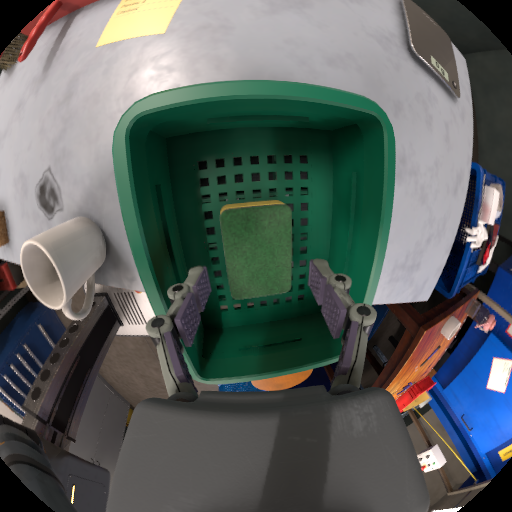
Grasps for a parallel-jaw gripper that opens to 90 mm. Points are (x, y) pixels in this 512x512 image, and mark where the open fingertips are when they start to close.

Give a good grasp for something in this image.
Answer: [[214, 251], [295, 242]]

